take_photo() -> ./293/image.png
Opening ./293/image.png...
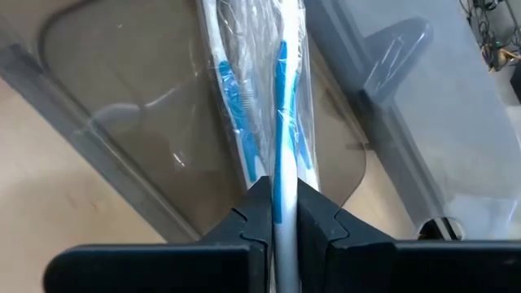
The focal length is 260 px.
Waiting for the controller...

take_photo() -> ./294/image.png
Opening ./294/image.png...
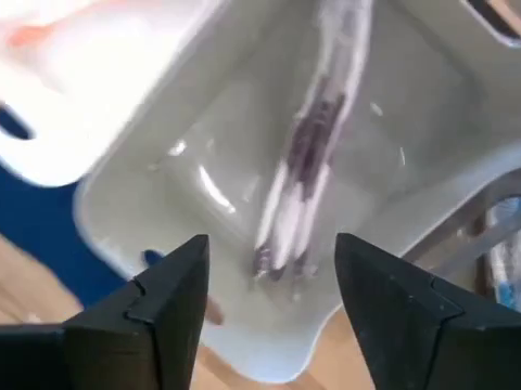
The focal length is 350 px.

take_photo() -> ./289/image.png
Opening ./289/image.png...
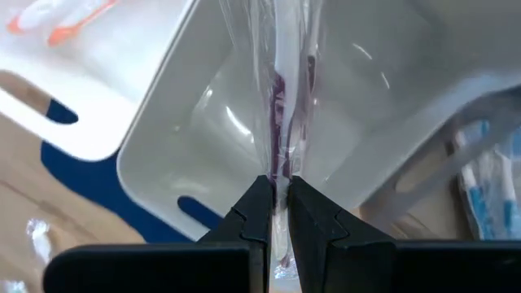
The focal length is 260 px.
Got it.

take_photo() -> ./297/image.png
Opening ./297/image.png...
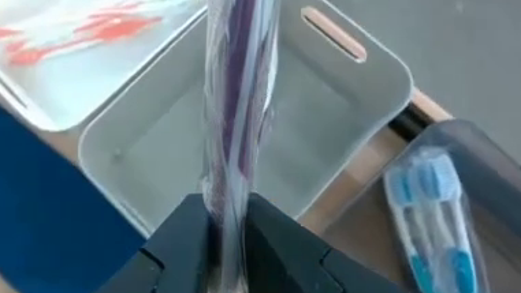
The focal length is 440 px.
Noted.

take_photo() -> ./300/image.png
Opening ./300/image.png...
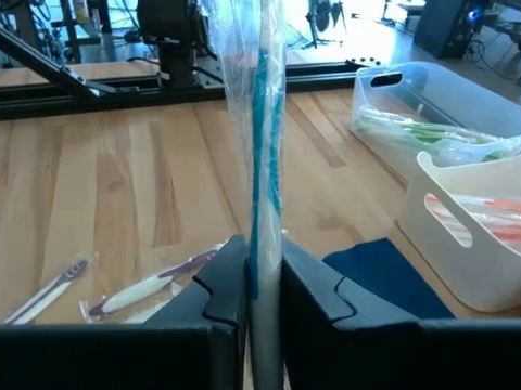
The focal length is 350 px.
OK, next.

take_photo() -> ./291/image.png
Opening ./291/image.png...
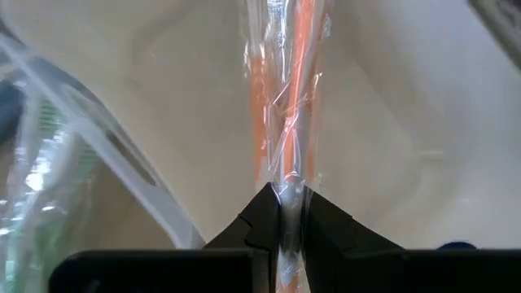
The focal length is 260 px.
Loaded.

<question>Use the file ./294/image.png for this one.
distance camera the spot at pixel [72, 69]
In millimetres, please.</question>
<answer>221 millimeters or so.</answer>
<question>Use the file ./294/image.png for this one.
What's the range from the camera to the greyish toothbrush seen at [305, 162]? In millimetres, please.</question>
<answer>Somewhere near 209 millimeters.</answer>
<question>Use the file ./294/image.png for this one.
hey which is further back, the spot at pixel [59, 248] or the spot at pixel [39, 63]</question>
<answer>the spot at pixel [59, 248]</answer>
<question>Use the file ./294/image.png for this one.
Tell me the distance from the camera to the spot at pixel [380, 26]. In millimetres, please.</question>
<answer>197 millimeters.</answer>
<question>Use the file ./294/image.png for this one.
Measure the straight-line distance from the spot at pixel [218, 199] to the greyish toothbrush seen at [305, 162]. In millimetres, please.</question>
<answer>Around 63 millimeters.</answer>
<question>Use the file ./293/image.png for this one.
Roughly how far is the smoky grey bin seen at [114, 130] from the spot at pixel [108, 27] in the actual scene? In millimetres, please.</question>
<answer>I get 47 millimeters.</answer>
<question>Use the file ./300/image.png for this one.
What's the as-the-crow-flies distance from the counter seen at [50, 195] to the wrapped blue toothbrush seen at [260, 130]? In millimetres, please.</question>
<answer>368 millimeters</answer>
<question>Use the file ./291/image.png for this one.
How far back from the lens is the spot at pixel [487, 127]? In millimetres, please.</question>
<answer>170 millimeters from the camera.</answer>
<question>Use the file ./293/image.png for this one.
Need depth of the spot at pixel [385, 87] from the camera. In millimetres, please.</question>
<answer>Roughly 161 millimeters.</answer>
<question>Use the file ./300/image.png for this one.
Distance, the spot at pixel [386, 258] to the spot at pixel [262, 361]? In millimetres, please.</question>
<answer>Just about 295 millimeters.</answer>
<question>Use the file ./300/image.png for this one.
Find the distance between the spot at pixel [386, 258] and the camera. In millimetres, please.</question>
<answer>349 millimeters.</answer>
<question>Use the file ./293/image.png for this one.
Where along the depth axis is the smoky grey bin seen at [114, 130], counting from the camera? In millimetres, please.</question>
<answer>119 millimeters or so.</answer>
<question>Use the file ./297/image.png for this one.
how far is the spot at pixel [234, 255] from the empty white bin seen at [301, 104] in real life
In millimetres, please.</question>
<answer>I get 284 millimeters.</answer>
